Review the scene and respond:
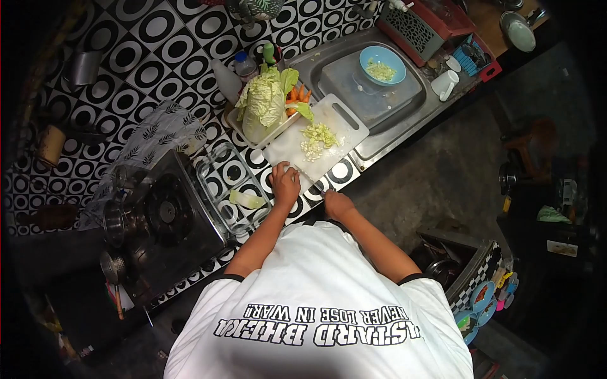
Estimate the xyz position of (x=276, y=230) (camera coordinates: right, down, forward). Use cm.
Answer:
(-7.1, 10.2, 48.3)

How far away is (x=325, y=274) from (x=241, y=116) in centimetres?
49.4

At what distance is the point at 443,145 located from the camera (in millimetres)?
1446

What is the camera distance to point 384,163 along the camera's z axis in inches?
56.82

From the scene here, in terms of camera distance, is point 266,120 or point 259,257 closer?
point 259,257

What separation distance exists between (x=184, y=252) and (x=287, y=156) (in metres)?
0.491

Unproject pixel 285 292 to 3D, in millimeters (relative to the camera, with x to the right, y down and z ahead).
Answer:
(-27, 145, 249)

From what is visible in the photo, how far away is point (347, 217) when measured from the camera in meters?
0.508

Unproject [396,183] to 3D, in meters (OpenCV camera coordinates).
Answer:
(0.724, -0.050, 1.410)

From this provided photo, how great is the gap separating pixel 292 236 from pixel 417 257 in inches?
50.09

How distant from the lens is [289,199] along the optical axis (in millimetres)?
549

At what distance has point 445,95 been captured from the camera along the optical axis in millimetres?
583

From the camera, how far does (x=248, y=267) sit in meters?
0.370

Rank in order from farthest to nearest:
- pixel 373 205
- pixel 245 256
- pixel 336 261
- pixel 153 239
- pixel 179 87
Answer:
pixel 373 205 > pixel 153 239 > pixel 179 87 > pixel 245 256 > pixel 336 261

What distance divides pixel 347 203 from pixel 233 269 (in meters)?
0.343

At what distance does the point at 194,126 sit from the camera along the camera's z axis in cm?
62.5

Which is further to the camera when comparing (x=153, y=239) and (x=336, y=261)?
(x=153, y=239)

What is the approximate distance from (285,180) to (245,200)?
17.2 centimetres

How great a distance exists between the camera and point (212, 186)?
62.7 cm

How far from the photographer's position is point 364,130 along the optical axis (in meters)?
0.612

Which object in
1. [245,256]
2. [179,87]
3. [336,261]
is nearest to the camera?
[336,261]

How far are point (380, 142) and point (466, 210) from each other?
5.209 feet

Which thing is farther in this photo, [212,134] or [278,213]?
[212,134]
